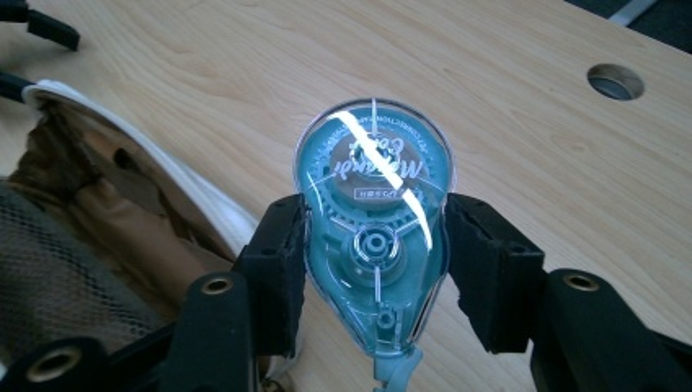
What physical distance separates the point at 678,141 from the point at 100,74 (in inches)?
20.80

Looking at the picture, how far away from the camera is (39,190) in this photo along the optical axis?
243 millimetres

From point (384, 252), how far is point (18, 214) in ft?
0.73

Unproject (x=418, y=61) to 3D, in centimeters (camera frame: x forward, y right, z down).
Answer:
(34.8, 7.2, -13.2)

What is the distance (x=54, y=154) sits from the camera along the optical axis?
242 millimetres

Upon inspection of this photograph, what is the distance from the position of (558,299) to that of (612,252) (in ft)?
0.78

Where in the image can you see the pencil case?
(98, 245)

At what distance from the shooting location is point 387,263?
0.09 m

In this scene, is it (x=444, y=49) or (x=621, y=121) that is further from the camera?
(x=444, y=49)

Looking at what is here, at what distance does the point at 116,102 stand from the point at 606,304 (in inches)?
15.28

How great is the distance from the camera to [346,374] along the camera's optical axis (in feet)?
0.69

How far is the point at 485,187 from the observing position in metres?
0.27

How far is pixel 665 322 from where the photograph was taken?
223 mm

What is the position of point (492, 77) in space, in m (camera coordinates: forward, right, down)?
(0.334, 0.139, -0.112)

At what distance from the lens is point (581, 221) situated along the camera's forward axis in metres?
0.26

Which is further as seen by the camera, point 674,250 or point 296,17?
point 296,17

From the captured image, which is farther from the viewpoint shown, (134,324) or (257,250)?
(134,324)

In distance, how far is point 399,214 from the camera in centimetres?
9.8
